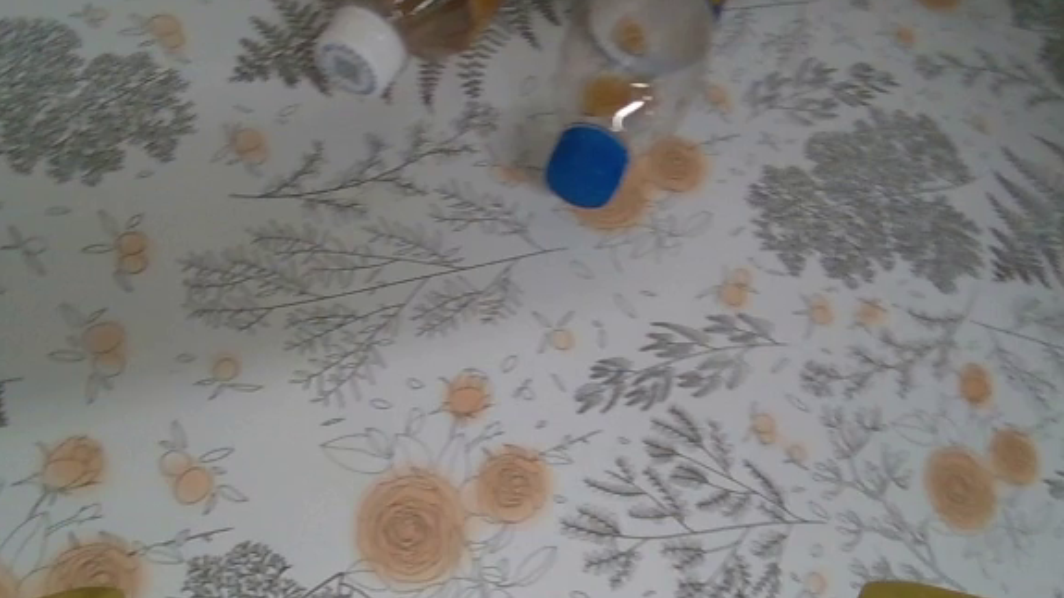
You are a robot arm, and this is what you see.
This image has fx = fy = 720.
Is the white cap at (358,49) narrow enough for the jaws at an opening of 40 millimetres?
Yes.

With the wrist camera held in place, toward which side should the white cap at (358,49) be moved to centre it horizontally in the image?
Right.

